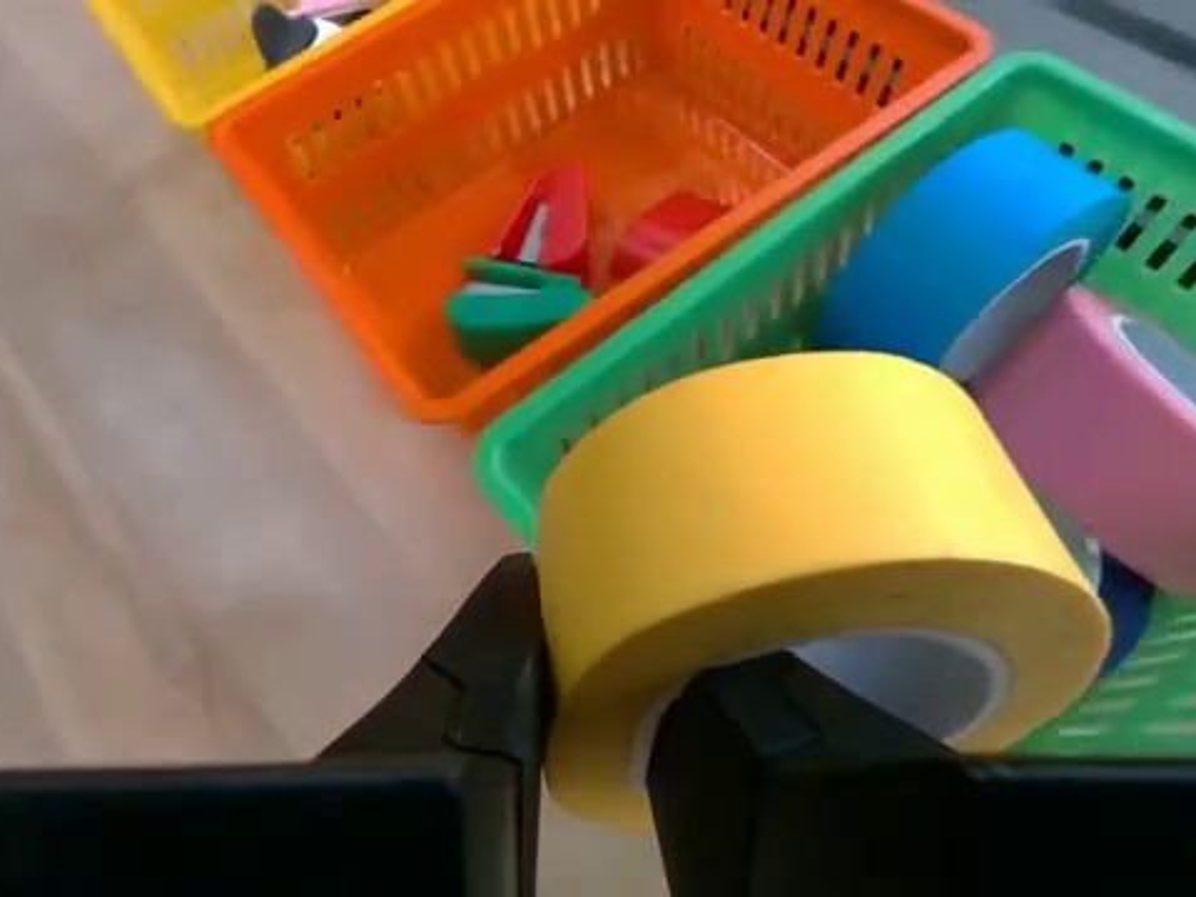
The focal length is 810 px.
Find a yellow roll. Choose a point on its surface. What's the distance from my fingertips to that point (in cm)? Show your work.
Where the fingertips would meet: pixel (597, 585), depth: about 10.9 cm
Yellow roll: pixel (791, 509), depth: about 6.5 cm
Ahead = object depth - fingertip depth = 6.5 - 10.9 = -4.4 cm
Right of the fingertips: about 1.1 cm
Down from the fingertips: about -1.4 cm
Total distance = sqrt(ahead^2 + right^2 + down^2) = sqrt((-4.4)^2 + 1.1^2 + (-1.4)^2) = 4.7 cm
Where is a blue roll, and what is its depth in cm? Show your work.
Position in the image: (1007, 220)
Opposite edges: (903, 198), (1028, 327)
Size in pixels = sqrt((1028 - 903)^2 + (327 - 198)^2) = 180 px
Physical size: about 3.5 cm
Distance from the camera = focal length * physical size / size in pixels = 810 * 3.5 / 180 = 15.8 cm
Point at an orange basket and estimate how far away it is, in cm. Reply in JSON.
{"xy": [713, 98], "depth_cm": 24.9}
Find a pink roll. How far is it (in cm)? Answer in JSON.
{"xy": [1139, 439], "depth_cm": 13.8}
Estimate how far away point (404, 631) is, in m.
0.193
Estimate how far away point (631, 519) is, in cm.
7.3
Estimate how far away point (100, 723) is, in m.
0.193
